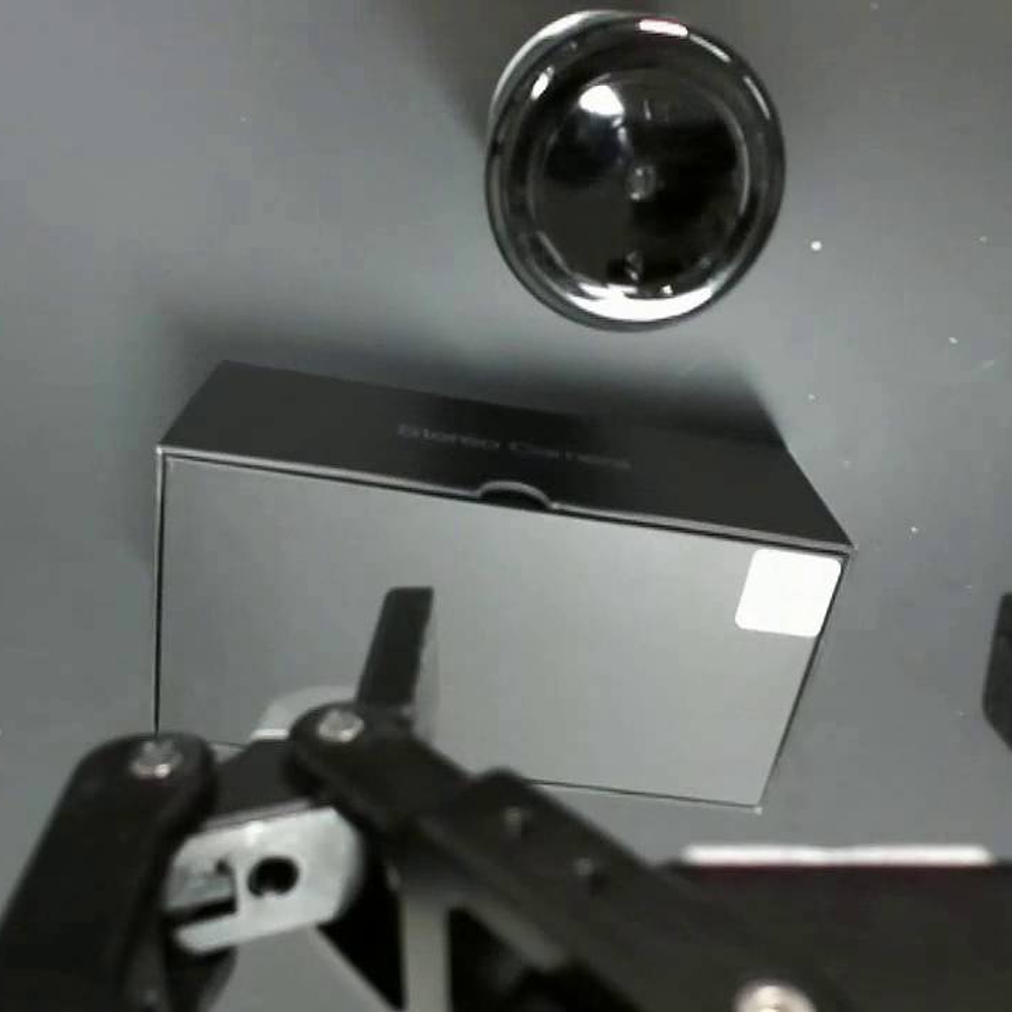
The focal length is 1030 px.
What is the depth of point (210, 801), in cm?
10.4
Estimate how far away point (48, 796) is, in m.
0.424
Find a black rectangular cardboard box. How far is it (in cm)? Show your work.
Pixel: (630, 550)
Edges: (160, 543), (819, 637)
Apparent span = √((819 − 160)² + (637 − 543)²) = 666 px
Physical span ≈ 19.4 cm
Distance = focal length × physical span / apparent span = 1030 × 19.4 / 666 = 30.0 cm
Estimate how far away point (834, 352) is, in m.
0.350
